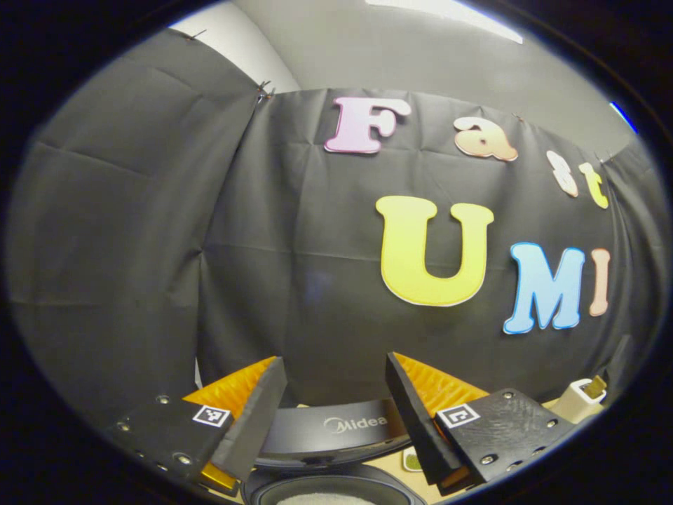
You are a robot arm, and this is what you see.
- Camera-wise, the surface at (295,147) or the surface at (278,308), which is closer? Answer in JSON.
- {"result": "surface at (278,308)"}
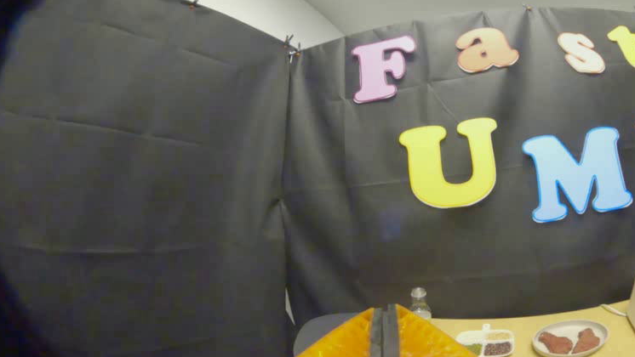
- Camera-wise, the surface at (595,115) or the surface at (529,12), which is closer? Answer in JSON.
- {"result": "surface at (595,115)"}
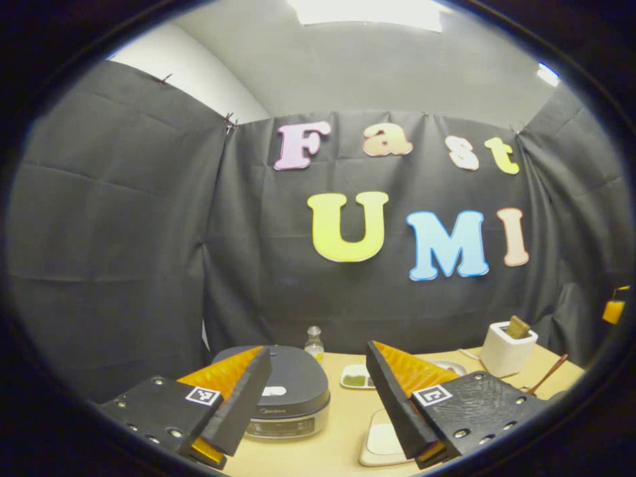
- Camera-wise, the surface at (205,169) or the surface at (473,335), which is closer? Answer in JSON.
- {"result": "surface at (473,335)"}
